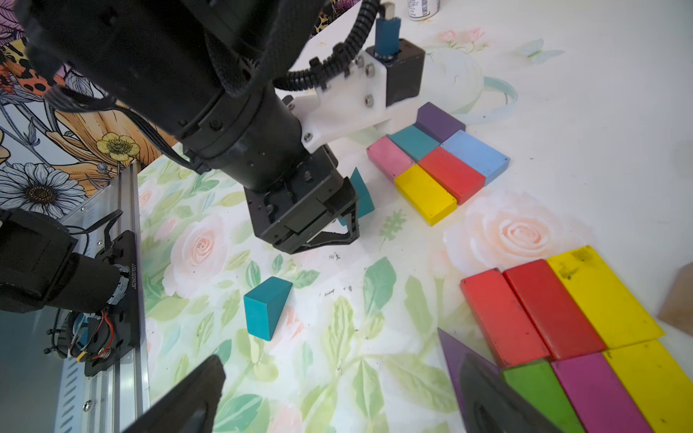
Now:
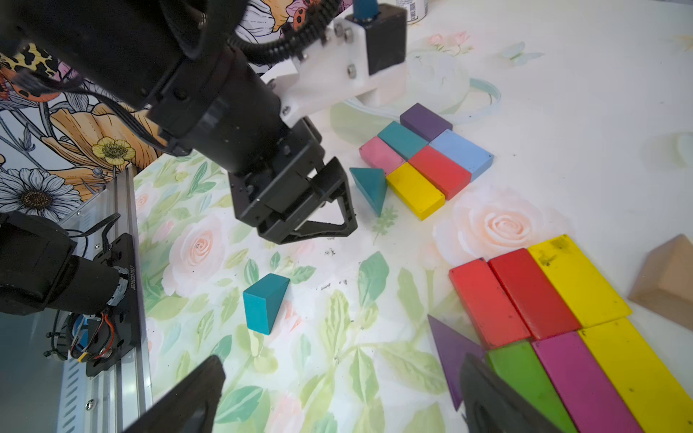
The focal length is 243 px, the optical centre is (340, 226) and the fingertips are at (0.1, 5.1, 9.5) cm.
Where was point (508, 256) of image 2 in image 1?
[525, 267]
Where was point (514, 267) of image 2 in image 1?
[532, 279]
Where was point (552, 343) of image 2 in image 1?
[574, 364]
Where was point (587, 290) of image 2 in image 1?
[612, 308]
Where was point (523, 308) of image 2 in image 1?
[542, 324]
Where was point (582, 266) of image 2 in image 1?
[607, 281]
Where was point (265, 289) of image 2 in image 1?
[267, 293]
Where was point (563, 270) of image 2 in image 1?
[586, 284]
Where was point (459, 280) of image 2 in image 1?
[471, 291]
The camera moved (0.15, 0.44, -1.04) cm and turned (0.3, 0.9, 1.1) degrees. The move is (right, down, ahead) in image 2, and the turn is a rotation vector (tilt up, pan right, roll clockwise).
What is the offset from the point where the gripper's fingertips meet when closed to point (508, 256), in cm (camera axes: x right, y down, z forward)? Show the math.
Same point in image 1: (525, 267)
Lens distortion: small
Corrected for the turn = (525, 267) rotated by (-0.3, -0.9, -1.1) degrees = (520, 264)
Shift in x = 520 - 508 = 12 px
Pixels from centre = 520 - 340 = 180 px
Depth = (focal length × move right - pixels from centre × move ahead) / shift = (243 × 0.15 - 180 × (-1.04)) / 12 = (36.45 - (-187.2)) / 12 = 223.65 / 12 = 18.6 cm
Right of the camera = (x - centre x) × depth / focal length = (508 - 340) × 18.6 / 243 = 12.9 cm
Down from the camera = (y - centre y) × depth / focal length = (256 - 226) × 18.6 / 243 = 2.3 cm
Offset = (right, down, depth) - fingertips = (12.9, 2.3, 18.6) - (0.1, 5.1, 9.5) = (12.8, -2.8, 9.1) cm
Between the fingers? no
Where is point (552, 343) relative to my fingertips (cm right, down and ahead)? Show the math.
Same point in image 1: (574, 364)
Lens distortion: small
Corrected for the turn = (574, 364) rotated by (-0.3, -0.9, -1.1) degrees = (570, 359)
Shift in x = 570 - 552 = 18 px
Pixels from centre = 570 - 340 = 230 px
Depth = (focal length × move right - pixels from centre × move ahead) / shift = (243 × 0.15 - 230 × (-1.04)) / 18 = (36.45 - (-239.2)) / 18 = 275.65 / 18 = 15.3 cm
Right of the camera ≈ 13.4 cm
Down from the camera ≈ 6.9 cm
Offset = (right, down, depth) - fingertips = (13.4, 6.9, 15.3) - (0.1, 5.1, 9.5) = (13.3, 1.8, 5.8) cm
Between the fingers? no
